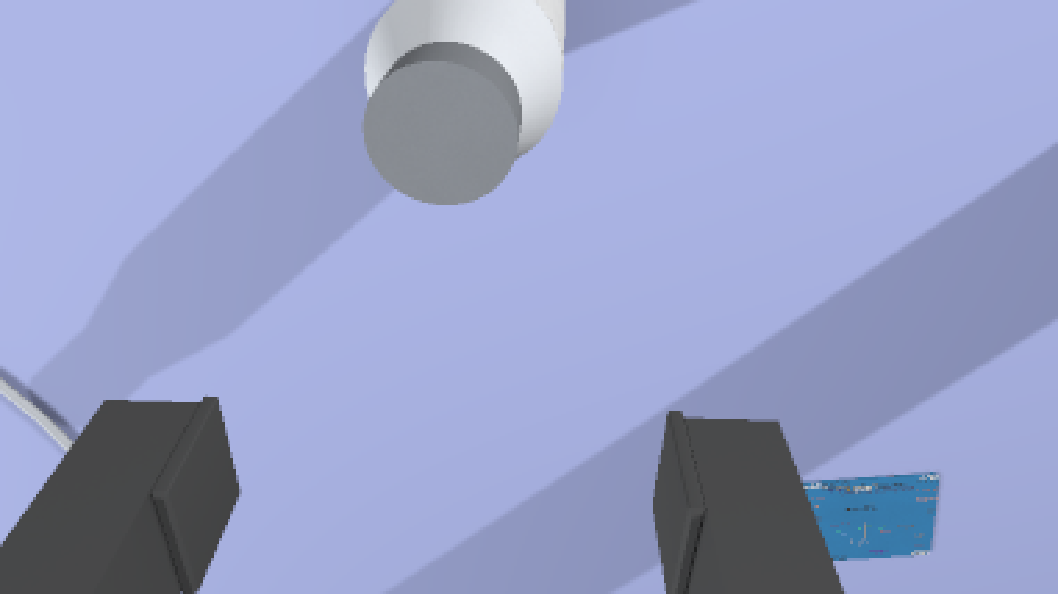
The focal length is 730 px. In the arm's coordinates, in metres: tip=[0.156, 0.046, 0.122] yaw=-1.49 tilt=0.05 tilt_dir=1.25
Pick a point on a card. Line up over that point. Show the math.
Card: at (876, 514)
Where the gripper would land: (519, 84)
Error right in the image ≈ 0.167 m
Error up in the image ≈ -0.195 m
Image right, in the arm's axes = (cos(yaw), sin(yaw)) = (cos(-1.49), sin(-1.49)) = (0.081, -0.997)
Image up, in the arm's axes = (-sin(yaw), cos(yaw)) = (0.997, 0.081)
Move = error right * image right + error up * image up = 0.167 * (0.081, -0.997) + (-0.195) * (0.997, 0.081) = (-0.181, -0.182) m
Goal = tip + move = (0.156, 0.046) + (-0.181, -0.182) = (-0.025, -0.136) m
Distance to move = sqrt((-0.181)^2 + (-0.182)^2) = 0.257 m
Lined up before moving (within 0.02 m)? 0.257 >= 0.02, so no
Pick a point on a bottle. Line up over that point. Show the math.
Bottle: at (462, 65)
Where the gripper would land: (519, 84)
Error right in the image ≈ -0.005 m
Error up in the image ≈ 0.040 m
Image right, in the arm's axes = (cos(yaw), sin(yaw)) = (cos(-1.49), sin(-1.49)) = (0.081, -0.997)
Image up, in the arm's axes = (-sin(yaw), cos(yaw)) = (0.997, 0.081)
Move = error right * image right + error up * image up = -0.005 * (0.081, -0.997) + 0.040 * (0.997, 0.081) = (0.039, 0.008) m
Goal = tip + move = (0.156, 0.046) + (0.039, 0.008) = (0.195, 0.054) m
Distance to move = sqrt(0.039^2 + 0.008^2) = 0.040 m
Lined up before moving (within 0.02 m)? 0.040 >= 0.02, so no
